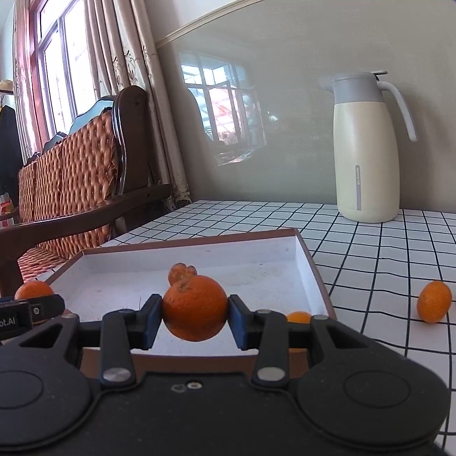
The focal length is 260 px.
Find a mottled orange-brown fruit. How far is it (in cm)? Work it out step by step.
Pixel: (194, 304)
Endpoints: (194, 275), (194, 341)
Span in the image = 341 - 275 = 66 px
Physical span: about 3.4 cm
Depth = focal length * physical span / span in the image = 260 * 3.4 / 66 = 13.4 cm
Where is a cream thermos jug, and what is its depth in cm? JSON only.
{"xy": [366, 149], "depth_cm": 36.1}
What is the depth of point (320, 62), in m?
0.447
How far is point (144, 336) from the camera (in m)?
0.093
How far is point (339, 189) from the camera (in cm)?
43.9
